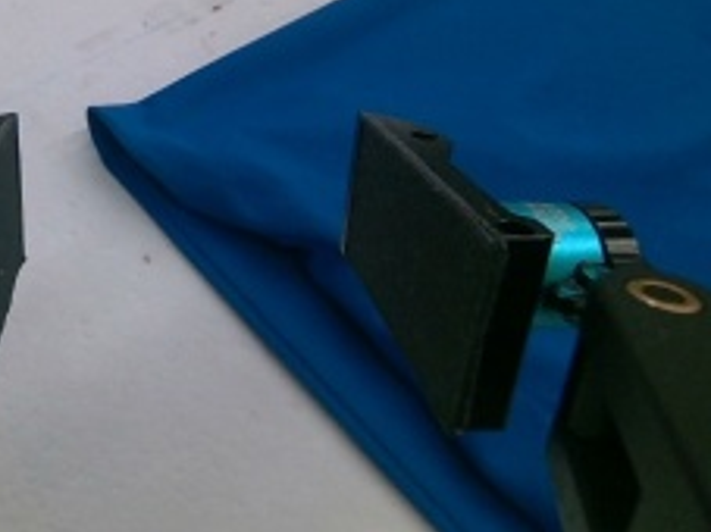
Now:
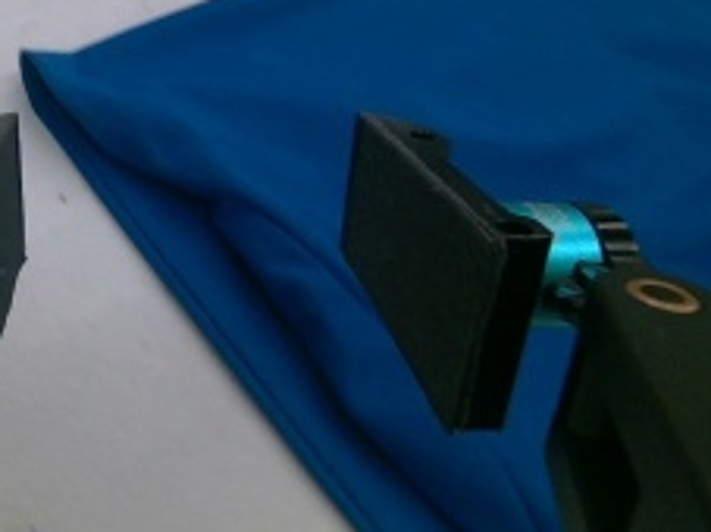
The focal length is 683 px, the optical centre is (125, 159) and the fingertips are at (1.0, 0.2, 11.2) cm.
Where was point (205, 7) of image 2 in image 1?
[267, 41]
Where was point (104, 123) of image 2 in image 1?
[181, 176]
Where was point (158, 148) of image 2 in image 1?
[241, 198]
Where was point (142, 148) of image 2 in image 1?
[224, 200]
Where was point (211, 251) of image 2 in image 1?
[309, 304]
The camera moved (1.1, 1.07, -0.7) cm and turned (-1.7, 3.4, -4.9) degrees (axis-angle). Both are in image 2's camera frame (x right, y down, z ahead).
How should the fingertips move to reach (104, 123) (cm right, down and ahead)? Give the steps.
Match in image 1: (181, 176)
Lens distortion: small
Without the rotation = (181, 176) rotated by (1.7, -3.4, 4.9) degrees = (140, 159)
Shift in x = 140 − 104 = 36 px
Pixels from centre = 140 − 125 = 15 px
Depth = (focal length × move right − pixels from centre × move ahead) ÷ shift = (683 × 1.1 − 15 × (-0.7)) ÷ 36 = (751.3 − (-10.5)) ÷ 36 = 761.8 ÷ 36 = 21.2 cm
Right of the camera = (x − centre x) × depth ÷ focal length = (104 − 125) × 21.2 ÷ 683 = -0.7 cm
Down from the camera = (y − centre y) × depth ÷ focal length = (123 − 159) × 21.2 ÷ 683 = -1.1 cm
Offset = (right, down, depth) − fingertips = (-0.7, -1.1, 21.2) − (1.0, 0.2, 11.2) = (-1.7, -1.3, 10.0) cm
Would closing now pinch that exact spot? no
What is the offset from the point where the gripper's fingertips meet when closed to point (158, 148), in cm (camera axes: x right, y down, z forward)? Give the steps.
Match in image 1: (241, 198)
Lens distortion: small
Without the rotation = (241, 198) rotated by (1.7, -3.4, 4.9) degrees = (197, 185)
Shift in x = 197 − 158 = 39 px
Pixels from centre = 197 − 125 = 72 px
Depth = (focal length × move right − pixels from centre × move ahead) ÷ shift = (683 × 1.1 − 72 × (-0.7)) ÷ 39 = (751.3 − (-50.4)) ÷ 39 = 801.7 ÷ 39 = 20.6 cm
Right of the camera = (x − centre x) × depth ÷ focal length = (158 − 125) × 20.6 ÷ 683 = 1.0 cm
Down from the camera = (y − centre y) × depth ÷ focal length = (148 − 159) × 20.6 ÷ 683 = -0.3 cm
Offset = (right, down, depth) − fingertips = (1.0, -0.3, 20.6) − (1.0, 0.2, 11.2) = (0.0, -0.5, 9.4) cm
Would closing now pinch that exact spot? no
